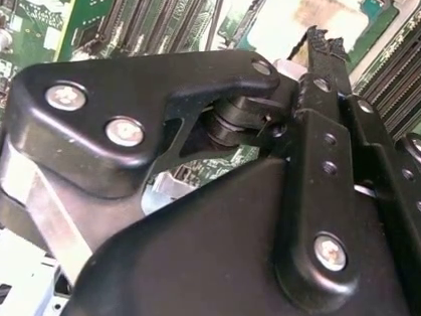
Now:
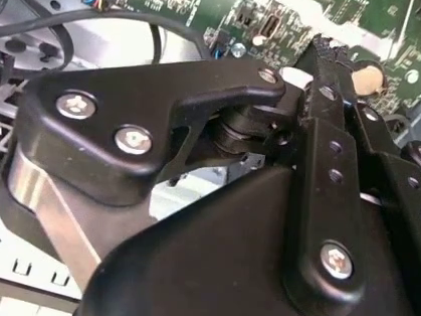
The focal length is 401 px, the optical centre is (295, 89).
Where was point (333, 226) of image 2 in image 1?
on the gripper
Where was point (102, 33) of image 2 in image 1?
hidden
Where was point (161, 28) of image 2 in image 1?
hidden
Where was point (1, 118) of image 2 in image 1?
out of view
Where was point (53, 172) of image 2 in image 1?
on the gripper
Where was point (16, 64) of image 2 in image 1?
out of view
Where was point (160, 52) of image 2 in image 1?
hidden
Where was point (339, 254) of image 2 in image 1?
on the gripper
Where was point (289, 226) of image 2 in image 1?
on the gripper
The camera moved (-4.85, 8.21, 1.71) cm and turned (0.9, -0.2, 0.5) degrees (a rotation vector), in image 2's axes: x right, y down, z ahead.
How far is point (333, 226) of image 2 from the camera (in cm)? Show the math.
Match in image 1: it moves with the camera, so can't triangulate
Depth by eye ≈ 6.8 cm
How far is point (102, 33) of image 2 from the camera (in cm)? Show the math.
Match in image 1: hidden, so can't triangulate
Depth by eye ≈ 23.2 cm
